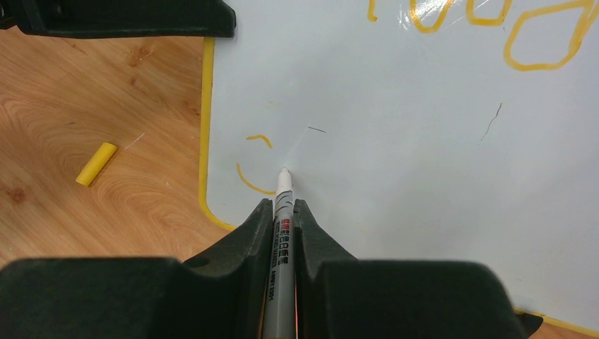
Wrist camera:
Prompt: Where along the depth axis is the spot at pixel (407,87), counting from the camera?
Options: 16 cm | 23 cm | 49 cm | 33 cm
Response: 16 cm

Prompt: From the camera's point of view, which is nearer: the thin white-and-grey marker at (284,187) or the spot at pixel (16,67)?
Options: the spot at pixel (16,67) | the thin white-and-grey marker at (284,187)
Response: the thin white-and-grey marker at (284,187)

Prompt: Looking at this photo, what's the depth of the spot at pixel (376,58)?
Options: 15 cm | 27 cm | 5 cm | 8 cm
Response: 15 cm

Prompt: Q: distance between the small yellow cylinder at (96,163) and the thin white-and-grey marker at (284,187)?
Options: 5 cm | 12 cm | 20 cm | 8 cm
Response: 20 cm

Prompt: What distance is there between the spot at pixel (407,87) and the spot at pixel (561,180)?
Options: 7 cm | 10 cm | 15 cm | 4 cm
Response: 10 cm

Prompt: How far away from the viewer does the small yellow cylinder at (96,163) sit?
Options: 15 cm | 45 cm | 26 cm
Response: 26 cm

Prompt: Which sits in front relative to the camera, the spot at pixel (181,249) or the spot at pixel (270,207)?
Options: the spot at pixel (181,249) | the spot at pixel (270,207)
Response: the spot at pixel (270,207)

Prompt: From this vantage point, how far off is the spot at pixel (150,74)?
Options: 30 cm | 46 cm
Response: 30 cm

